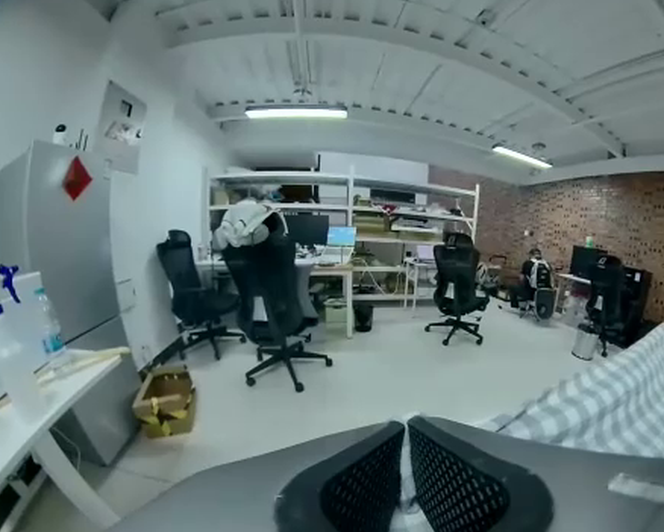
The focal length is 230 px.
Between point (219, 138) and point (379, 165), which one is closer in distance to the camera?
point (219, 138)

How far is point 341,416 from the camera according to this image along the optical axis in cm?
118.9

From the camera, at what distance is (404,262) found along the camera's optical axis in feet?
10.229

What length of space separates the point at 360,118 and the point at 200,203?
2366 mm

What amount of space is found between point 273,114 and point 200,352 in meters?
2.568

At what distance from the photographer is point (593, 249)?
71.22 inches

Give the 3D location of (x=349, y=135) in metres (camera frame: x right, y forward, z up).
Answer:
(0.187, 3.355, 2.002)

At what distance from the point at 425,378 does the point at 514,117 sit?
3.374 meters

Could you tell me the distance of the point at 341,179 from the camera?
3048 mm

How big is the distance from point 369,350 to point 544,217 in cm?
402.2

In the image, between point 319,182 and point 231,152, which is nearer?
point 319,182

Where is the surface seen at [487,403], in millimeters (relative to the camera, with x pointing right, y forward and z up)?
(981, 1083, -903)

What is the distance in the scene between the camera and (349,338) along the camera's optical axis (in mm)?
2222

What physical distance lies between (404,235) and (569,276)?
2.509 metres

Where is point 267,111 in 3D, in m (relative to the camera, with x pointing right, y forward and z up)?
(-0.779, 2.412, 1.710)

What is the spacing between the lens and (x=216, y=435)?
1061 millimetres

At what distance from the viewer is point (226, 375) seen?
5.415ft

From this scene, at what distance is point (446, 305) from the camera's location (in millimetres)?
1992

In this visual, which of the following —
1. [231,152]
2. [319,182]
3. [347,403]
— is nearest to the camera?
[347,403]

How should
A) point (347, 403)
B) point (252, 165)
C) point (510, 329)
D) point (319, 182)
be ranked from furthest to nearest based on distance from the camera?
point (252, 165)
point (319, 182)
point (510, 329)
point (347, 403)

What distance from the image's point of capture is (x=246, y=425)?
114.6 centimetres

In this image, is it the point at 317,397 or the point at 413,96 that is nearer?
the point at 317,397

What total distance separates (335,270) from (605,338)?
3.143 metres
